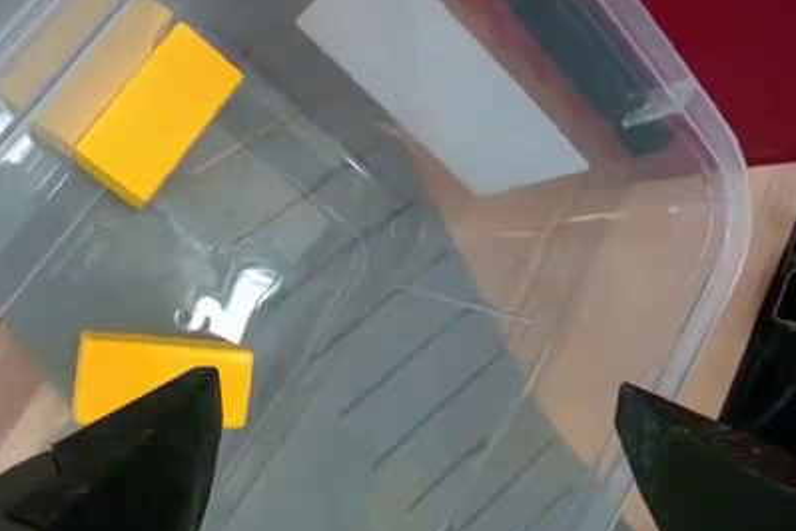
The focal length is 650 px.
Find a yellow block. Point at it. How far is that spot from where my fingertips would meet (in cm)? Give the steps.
Where the fingertips would meet: pixel (414, 396), depth ≈ 11.0 cm
Yellow block: pixel (156, 118), depth ≈ 22.7 cm
Forward = object depth - fingertip depth = 22.7 - 11.0 = 11.7 cm
Right of the fingertips ≈ -8.0 cm
Down from the fingertips ≈ -7.7 cm
Total distance = sqrt(forward^2 + right^2 + down^2) = sqrt(11.7^2 + (-8.0)^2 + (-7.7)^2) = 16.1 cm
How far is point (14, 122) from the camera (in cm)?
23.8
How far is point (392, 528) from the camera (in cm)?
32.3
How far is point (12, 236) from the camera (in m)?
0.239
